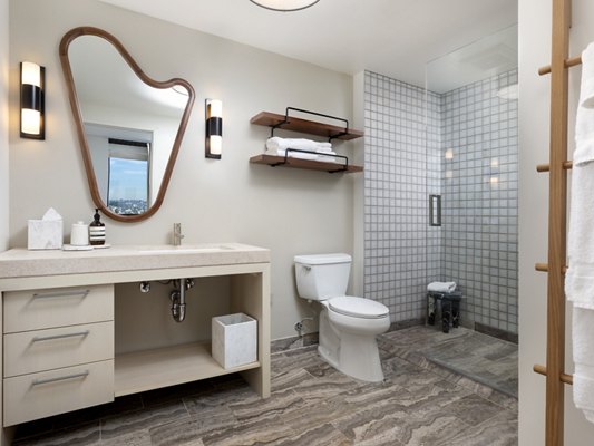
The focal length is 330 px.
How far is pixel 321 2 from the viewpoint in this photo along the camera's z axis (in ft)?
6.55

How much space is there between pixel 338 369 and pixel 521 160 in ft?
5.66

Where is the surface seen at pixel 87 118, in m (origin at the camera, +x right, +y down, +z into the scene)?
(-1.25, -0.62, 1.97)

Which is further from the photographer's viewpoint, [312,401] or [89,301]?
[312,401]

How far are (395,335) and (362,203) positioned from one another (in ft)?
3.88

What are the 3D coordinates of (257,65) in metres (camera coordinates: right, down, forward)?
(-0.30, -1.20, 2.52)

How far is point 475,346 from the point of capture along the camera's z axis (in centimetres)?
249

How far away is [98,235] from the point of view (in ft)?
6.27

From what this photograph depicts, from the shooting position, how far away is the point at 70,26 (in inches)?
75.9

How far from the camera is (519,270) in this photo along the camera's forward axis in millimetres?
1279

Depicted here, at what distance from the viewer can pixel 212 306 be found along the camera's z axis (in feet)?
7.64

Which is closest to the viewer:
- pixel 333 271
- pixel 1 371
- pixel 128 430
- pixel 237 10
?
pixel 1 371

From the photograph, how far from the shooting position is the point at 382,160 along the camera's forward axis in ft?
9.77

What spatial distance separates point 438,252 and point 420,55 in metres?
1.64

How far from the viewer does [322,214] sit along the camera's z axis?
2.84m

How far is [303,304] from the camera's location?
2724mm

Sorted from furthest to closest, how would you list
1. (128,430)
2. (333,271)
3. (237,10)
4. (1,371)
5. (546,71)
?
(333,271)
(237,10)
(128,430)
(1,371)
(546,71)

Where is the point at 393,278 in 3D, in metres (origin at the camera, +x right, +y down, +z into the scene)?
(0.88, 0.50, 3.01)

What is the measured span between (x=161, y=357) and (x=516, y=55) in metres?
2.96

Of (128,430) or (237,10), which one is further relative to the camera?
(237,10)

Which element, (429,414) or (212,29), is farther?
(212,29)

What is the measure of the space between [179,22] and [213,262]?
5.38ft

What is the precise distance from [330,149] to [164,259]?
155 centimetres
